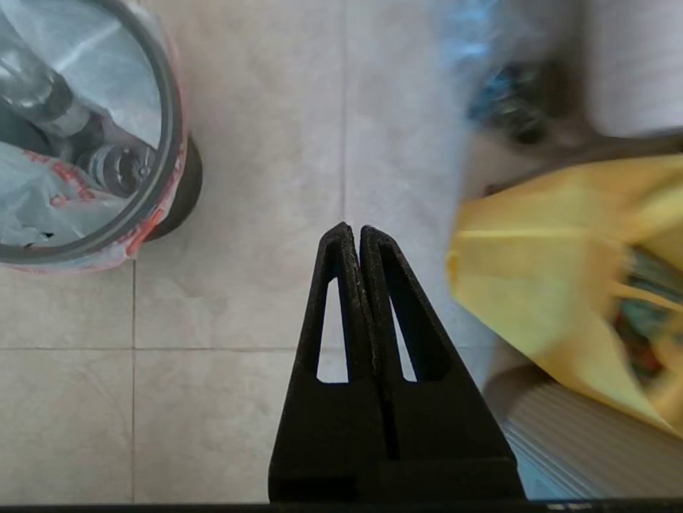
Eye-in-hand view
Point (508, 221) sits 54.1 cm from the camera.
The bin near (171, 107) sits 39.0 cm from the camera.
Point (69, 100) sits 41.4 cm from the camera.
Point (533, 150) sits 68.9 cm from the camera.
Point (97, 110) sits 41.4 cm from the camera.
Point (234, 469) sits 65.8 cm from the camera.
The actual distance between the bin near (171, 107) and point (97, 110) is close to 8.4 cm.
